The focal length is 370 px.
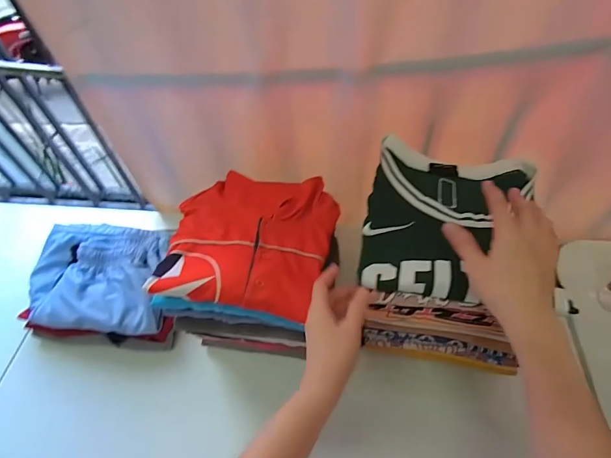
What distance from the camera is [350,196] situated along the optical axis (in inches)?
25.26

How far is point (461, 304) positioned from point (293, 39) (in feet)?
1.264

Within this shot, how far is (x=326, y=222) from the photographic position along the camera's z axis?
1.773 ft

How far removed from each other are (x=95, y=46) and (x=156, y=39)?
0.324ft

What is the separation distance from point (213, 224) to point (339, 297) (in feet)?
0.690

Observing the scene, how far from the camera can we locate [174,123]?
0.625 metres

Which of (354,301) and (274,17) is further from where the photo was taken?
(274,17)

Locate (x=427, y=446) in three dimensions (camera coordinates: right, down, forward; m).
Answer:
(0.163, 0.290, 0.495)

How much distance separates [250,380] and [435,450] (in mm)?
291

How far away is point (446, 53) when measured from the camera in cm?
48.0

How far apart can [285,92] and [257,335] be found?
1.156 ft

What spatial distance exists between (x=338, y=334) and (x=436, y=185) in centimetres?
25.8

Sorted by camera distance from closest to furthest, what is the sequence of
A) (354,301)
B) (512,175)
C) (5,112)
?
(354,301), (512,175), (5,112)

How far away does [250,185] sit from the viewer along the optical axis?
0.571 metres

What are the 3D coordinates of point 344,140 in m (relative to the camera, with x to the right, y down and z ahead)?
(0.063, -0.141, 0.595)

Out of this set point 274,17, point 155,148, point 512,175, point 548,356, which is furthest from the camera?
point 155,148

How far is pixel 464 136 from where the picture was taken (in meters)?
0.577

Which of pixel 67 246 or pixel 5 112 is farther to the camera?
pixel 5 112

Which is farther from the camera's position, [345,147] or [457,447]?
[345,147]

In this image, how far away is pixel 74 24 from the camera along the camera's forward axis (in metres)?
0.499

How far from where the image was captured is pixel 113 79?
559 mm

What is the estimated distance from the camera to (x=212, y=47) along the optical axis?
0.495 metres

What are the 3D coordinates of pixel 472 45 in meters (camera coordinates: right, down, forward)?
(0.210, -0.230, 0.466)
